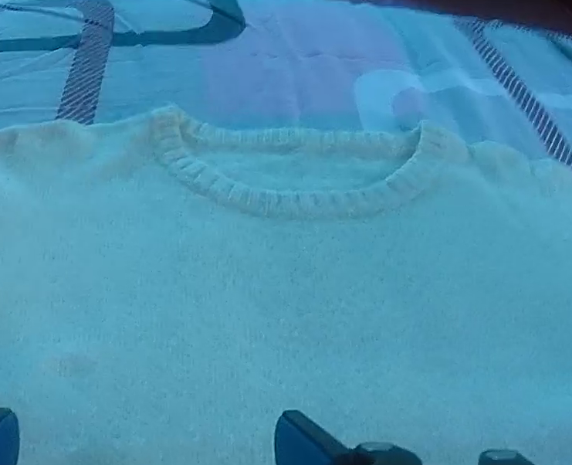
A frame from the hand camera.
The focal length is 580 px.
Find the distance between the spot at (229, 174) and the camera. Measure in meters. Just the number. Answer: 0.31
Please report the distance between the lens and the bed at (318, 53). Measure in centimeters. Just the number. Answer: 42
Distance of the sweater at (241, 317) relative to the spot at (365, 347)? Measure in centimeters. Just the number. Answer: 5
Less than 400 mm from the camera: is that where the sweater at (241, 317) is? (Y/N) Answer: Y.
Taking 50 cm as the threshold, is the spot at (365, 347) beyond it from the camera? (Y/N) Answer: N.
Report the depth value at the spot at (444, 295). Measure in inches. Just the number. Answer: 10
